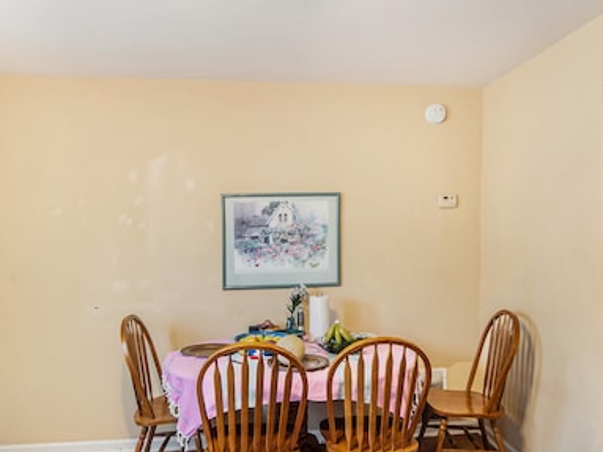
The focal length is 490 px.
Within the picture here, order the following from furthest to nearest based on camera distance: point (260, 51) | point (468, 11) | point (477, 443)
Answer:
point (477, 443) > point (260, 51) > point (468, 11)

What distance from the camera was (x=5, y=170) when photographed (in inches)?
117

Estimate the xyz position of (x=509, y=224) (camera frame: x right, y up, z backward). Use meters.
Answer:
(1.28, 0.01, -3.03)

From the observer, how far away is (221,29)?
236 cm

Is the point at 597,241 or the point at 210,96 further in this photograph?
the point at 210,96

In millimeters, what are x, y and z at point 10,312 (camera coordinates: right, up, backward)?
(-1791, -534, -2972)

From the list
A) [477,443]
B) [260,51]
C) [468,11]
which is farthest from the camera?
[477,443]

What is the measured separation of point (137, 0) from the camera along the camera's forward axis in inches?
81.3

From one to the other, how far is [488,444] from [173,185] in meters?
2.50

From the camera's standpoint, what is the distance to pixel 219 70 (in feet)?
9.66

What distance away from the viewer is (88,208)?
304 cm

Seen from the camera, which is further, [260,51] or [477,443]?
[477,443]

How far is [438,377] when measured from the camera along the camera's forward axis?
3.22 m

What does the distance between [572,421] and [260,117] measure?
8.03ft

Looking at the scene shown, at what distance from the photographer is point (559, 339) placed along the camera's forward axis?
8.31ft

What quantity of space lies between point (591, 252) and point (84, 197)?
282cm

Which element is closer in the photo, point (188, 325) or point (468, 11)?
point (468, 11)

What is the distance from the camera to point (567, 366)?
8.10 feet

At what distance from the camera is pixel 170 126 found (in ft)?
10.2

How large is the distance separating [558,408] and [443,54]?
6.49 ft

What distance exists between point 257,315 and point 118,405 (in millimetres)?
1027

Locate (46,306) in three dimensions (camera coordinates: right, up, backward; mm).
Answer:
(-1580, -498, -2998)

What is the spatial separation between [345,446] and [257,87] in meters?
2.20
